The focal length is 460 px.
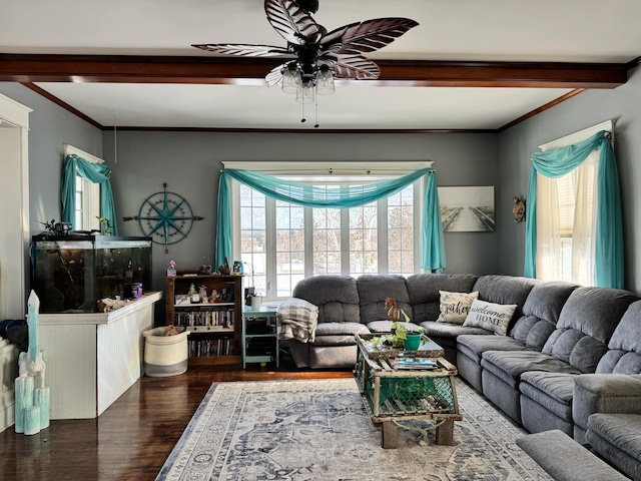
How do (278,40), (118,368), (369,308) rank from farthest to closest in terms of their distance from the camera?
(369,308), (118,368), (278,40)

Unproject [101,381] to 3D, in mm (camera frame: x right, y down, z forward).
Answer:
(-1799, 1157, 3795)

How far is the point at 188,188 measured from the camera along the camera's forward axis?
5648 mm

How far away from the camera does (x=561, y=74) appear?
356 cm

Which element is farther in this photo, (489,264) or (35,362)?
(489,264)

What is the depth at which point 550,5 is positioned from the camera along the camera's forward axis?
2.66 metres

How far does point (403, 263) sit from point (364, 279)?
0.72 m

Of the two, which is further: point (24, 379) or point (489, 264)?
point (489, 264)

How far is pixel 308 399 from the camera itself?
3.96 meters

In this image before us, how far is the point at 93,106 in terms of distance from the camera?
184 inches

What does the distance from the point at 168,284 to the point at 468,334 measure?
10.5 ft

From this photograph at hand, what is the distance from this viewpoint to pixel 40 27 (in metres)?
2.84

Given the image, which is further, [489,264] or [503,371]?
[489,264]

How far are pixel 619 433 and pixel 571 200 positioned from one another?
266cm

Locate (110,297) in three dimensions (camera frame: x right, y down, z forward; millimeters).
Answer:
(-1876, 506, 4129)

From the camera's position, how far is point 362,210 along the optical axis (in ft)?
19.4

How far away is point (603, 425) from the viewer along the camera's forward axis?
7.93 ft

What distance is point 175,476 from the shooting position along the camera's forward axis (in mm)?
2691

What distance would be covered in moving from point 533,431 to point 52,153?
15.2ft

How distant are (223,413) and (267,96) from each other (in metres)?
2.82

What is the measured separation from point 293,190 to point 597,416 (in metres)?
3.94

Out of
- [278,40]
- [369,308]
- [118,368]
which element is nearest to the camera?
[278,40]

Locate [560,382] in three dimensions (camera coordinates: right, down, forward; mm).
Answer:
(1567, 926, 3016)
